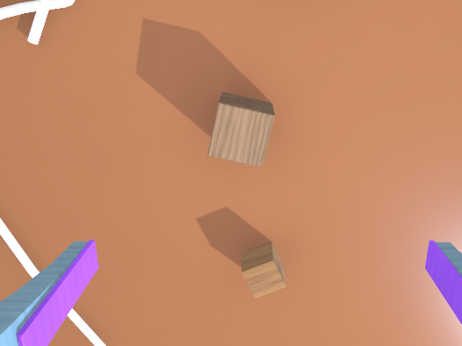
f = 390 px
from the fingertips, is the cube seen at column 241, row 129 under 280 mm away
Yes.

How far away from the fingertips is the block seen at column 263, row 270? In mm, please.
About 152 mm.

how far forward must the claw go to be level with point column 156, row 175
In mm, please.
About 140 mm.

